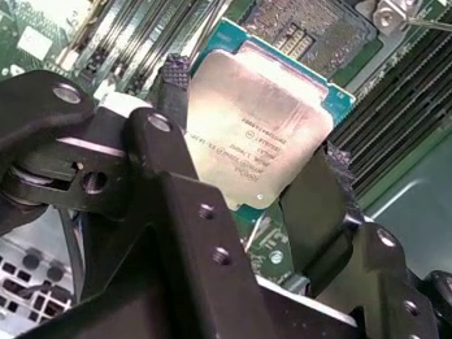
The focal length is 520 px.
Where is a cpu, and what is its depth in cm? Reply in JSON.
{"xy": [260, 135], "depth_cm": 14.7}
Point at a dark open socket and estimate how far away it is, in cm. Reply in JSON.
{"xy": [318, 5], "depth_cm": 22.0}
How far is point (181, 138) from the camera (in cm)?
11.0
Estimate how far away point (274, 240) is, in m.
0.291
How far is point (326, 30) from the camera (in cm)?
22.5
